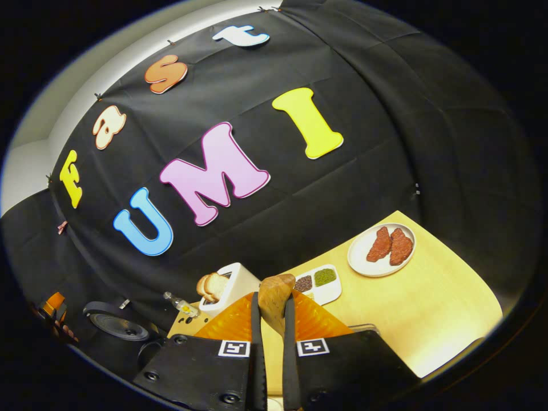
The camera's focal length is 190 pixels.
Operator: Need to know if point (198, 101) is further from the camera than point (189, 319).
A: Yes
B: No
Robot: B
Operator: Pick the nearer of the brown wooden spoon located at (274, 297) and point (166, 162).
A: point (166, 162)
B: the brown wooden spoon located at (274, 297)
Robot: B
Operator: What's the depth of point (370, 169) in this frame?
A: 66 centimeters
B: 27 centimeters
C: 17 centimeters
D: 42 centimeters
Robot: A
Operator: Find how much deeper point (228, 215) is than point (216, 126) in this image.
A: 18 centimeters
B: 10 centimeters
Robot: B
Operator: camera to point (346, 291) distance pls
A: 41 centimeters
B: 57 centimeters
C: 29 centimeters
Robot: A
Operator: Taking depth into account, what's the distance between point (198, 101) and the brown wooden spoon located at (274, 297)?
A: 74 centimeters
B: 154 centimeters
Robot: A
